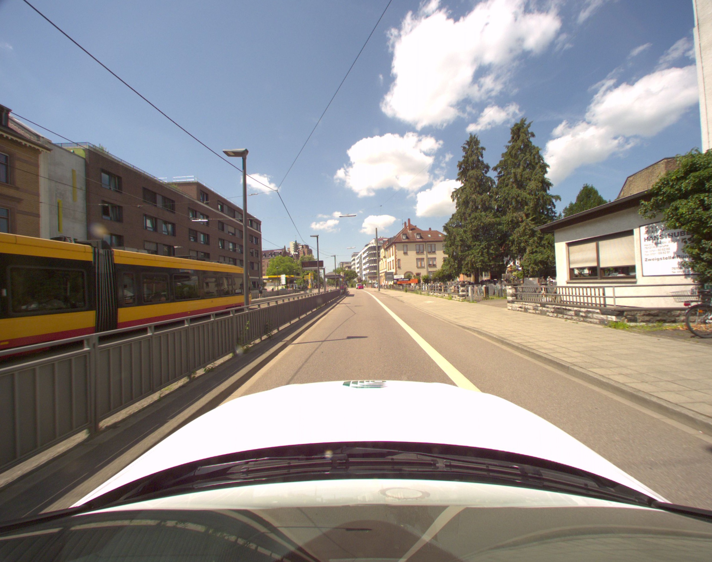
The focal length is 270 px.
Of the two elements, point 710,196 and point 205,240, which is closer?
point 710,196

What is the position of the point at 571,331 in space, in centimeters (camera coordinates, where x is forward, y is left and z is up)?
(673, -533, -130)

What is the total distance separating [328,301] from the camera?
68.7 ft

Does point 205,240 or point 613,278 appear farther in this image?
point 205,240

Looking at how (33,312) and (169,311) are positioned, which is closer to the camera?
(33,312)

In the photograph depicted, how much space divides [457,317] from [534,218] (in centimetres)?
2025

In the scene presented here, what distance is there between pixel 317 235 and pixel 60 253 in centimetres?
1155

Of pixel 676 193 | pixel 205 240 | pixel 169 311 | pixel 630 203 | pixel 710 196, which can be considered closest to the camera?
pixel 710 196

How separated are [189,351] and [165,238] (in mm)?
35568

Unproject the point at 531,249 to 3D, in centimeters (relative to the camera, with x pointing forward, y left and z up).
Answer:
(2419, -1545, 273)

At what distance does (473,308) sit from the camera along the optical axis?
13.2 meters

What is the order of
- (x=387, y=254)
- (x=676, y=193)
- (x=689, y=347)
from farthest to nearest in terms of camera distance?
(x=387, y=254), (x=676, y=193), (x=689, y=347)

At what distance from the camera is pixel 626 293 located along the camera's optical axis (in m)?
8.43

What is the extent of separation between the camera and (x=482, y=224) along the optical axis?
80.0 ft

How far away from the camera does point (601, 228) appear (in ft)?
30.1

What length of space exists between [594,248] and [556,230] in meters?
1.92

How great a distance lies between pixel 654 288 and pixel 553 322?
2812 millimetres

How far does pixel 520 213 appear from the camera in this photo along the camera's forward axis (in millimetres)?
24877

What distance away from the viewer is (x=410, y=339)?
6.90 m

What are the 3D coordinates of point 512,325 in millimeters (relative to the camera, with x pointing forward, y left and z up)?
(8100, -4595, -1374)

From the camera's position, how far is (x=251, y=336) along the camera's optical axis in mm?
6296

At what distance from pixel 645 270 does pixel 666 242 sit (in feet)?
3.00

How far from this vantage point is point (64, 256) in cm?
794
